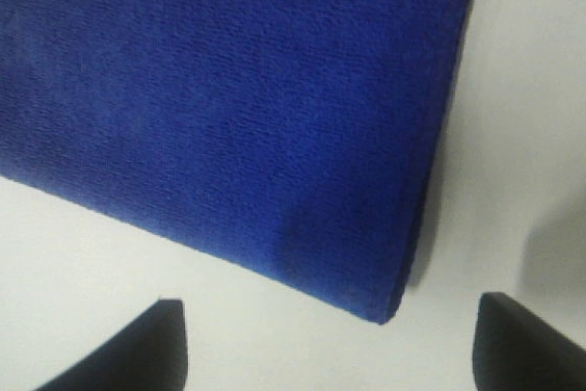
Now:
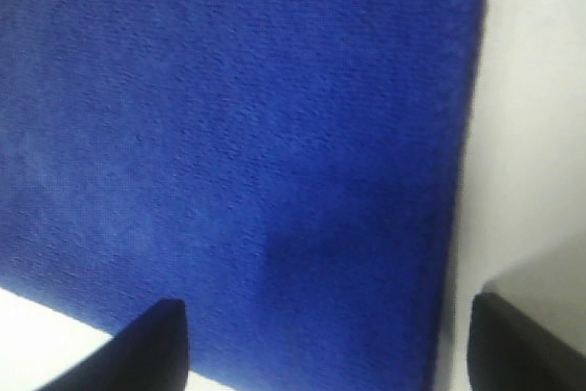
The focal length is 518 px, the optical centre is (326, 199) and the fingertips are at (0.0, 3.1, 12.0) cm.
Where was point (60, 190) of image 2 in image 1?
[52, 72]
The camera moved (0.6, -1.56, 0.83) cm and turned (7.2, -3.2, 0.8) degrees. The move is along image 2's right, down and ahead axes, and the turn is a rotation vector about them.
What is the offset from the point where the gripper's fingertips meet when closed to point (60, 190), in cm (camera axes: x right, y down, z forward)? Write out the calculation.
Match in image 1: (52, 72)
Lens distortion: small
With the camera's turn undone = (52, 72) rotated by (-7.2, 3.2, -0.8) degrees = (92, 145)
Parallax in y = 145 - 190 = -45 px
Pixels from centre = 145 - 199 = -54 px
Depth = (focal length * move down - pixels from centre * move ahead) / parallax = (518 * (-1.56) - (-54) * 0.83) / (-45) = (-808.08 - (-44.82)) / (-45) = -763.26 / (-45) = 17.0 cm
Right of the camera = (x - centre x) * depth / focal length = (60 - 326) * 17.0 / 518 = -8.7 cm
Down from the camera = (y - centre y) * depth / focal length = (190 - 199) * 17.0 / 518 = -0.3 cm
From the fingertips = (right, down, depth) - fingertips = (-8.7, -0.3, 17.0) - (0.0, 3.1, 12.0) = (-8.7, -3.4, 5.0) cm
Would the fingertips close on that exact spot? no
